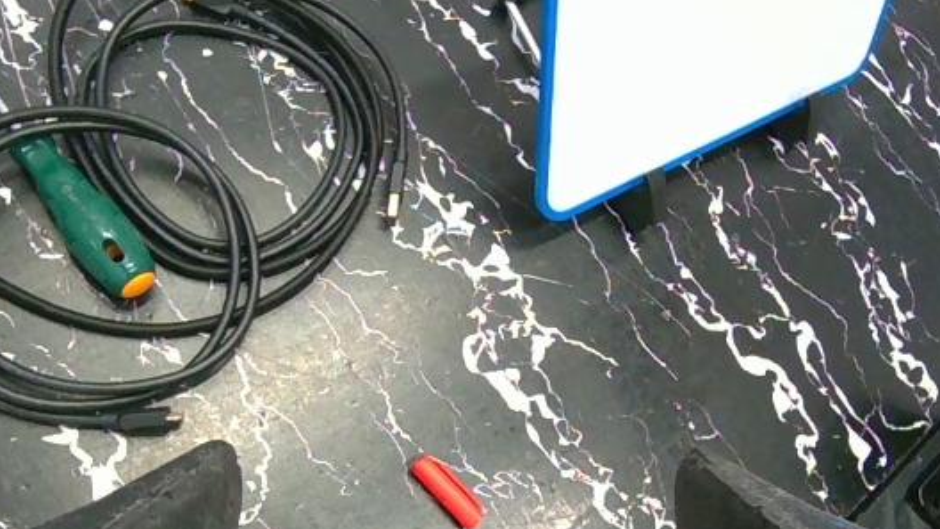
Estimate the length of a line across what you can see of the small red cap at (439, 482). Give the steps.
True span ≈ 4.5 cm
Endpoints: (415, 456), (478, 524)
Apparent span = √((478 - 415)² + (524 - 456)²) = 93 px
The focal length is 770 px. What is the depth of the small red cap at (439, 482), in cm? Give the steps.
Depth = focal length × true span / apparent span = 770 × 4.5 / 93 = 37.3 cm
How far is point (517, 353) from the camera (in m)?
0.412
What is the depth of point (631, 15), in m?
0.358
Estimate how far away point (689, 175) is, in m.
0.484
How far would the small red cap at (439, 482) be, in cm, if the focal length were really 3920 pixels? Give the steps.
Depth = focal length × true span / apparent span = 3920 × 4.5 / 93 = 189.7 cm
